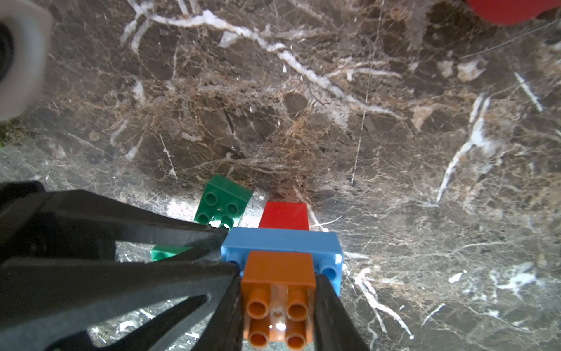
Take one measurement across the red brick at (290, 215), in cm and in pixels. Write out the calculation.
Actual size ≈ 3.3 cm
Opposite edges: (262, 214), (308, 217)
Size in pixels = √((308 - 262)² + (217 - 214)²) = 46 px
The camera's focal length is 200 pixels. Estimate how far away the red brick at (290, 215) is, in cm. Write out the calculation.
Depth = focal length × actual size / size in pixels = 200 × 3.3 / 46 = 14.3 cm
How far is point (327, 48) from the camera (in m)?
0.13
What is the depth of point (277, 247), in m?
0.10
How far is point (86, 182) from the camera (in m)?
0.17
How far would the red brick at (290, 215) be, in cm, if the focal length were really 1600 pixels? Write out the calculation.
Depth = focal length × actual size / size in pixels = 1600 × 3.3 / 46 = 114.8 cm
